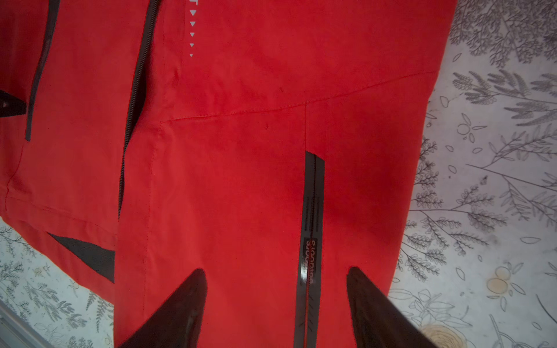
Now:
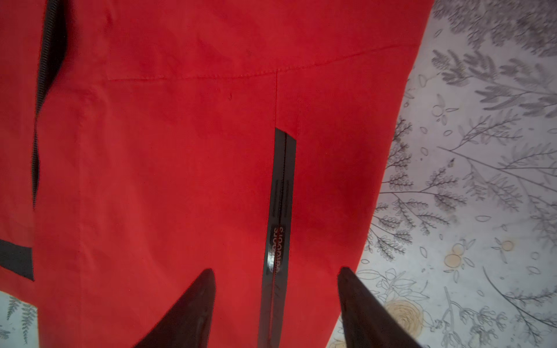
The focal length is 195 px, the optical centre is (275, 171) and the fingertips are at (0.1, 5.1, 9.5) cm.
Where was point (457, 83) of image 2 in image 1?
[483, 102]
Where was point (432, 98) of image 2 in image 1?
[457, 117]
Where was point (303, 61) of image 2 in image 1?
[328, 93]
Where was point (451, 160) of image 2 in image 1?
[484, 178]
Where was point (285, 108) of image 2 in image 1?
[314, 133]
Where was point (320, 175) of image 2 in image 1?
[344, 193]
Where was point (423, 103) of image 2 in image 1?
[446, 122]
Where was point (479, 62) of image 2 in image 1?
[506, 80]
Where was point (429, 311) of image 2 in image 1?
[473, 341]
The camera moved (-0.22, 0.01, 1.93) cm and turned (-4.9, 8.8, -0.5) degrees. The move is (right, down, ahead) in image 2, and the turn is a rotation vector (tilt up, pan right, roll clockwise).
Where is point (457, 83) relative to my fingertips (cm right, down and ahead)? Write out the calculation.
In image 1: (483, 102)
Lens distortion: small
With the camera's turn undone = (483, 102) rotated by (4.9, -8.8, 0.5) degrees = (433, 95)
Parallax in x = 433 - 457 = -24 px
Pixels from centre = 433 - 275 = 158 px
Depth = (focal length × move right - pixels from centre × move ahead) / parallax = (195 × (-0.22) - 158 × 1.93) / (-24) = (-42.9 - 304.94) / (-24) = -347.84 / (-24) = 14.5 cm
Right of the camera ≈ 13.6 cm
Down from the camera ≈ -6.1 cm
From the fingertips = (right, down, depth) - fingertips = (13.6, -6.1, 14.5) - (0.1, 5.1, 9.5) = (13.5, -11.2, 5.0) cm
Between the fingers? no
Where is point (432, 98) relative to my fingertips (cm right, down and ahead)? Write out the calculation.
In image 1: (457, 117)
Lens distortion: small
With the camera's turn undone = (457, 117) rotated by (4.9, -8.8, 0.5) degrees = (412, 107)
Parallax in x = 412 - 432 = -20 px
Pixels from centre = 412 - 275 = 137 px
Depth = (focal length × move right - pixels from centre × move ahead) / parallax = (195 × (-0.22) - 137 × 1.93) / (-20) = (-42.9 - 264.41) / (-20) = -307.31 / (-20) = 15.4 cm
Right of the camera ≈ 12.5 cm
Down from the camera ≈ -5.3 cm
From the fingertips = (right, down, depth) - fingertips = (12.5, -5.3, 15.4) - (0.1, 5.1, 9.5) = (12.4, -10.4, 5.9) cm
Between the fingers? no
